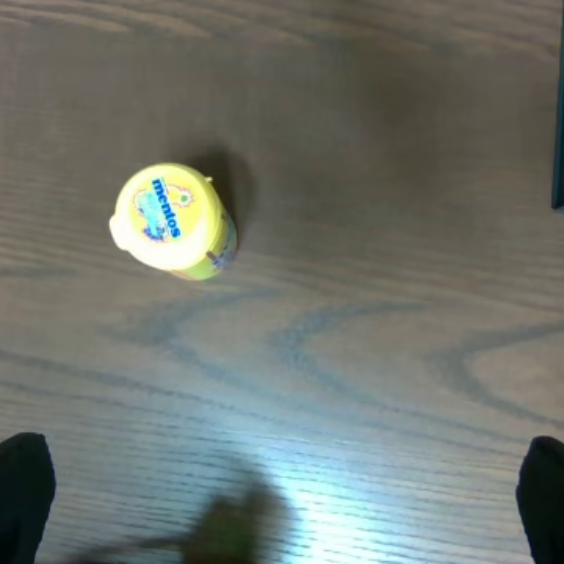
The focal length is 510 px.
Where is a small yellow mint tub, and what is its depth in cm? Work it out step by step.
Position in the image: (171, 221)
Opposite edges: (155, 266), (201, 175)
Span in pixels = √((201 − 155)² + (266 − 175)²) = 102 px
Physical span ≈ 5.3 cm
Depth = focal length × physical span ÷ span in pixels = 510 × 5.3 ÷ 102 = 26.5 cm
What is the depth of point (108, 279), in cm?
35.4
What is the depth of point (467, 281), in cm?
34.4
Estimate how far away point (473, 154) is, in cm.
35.3
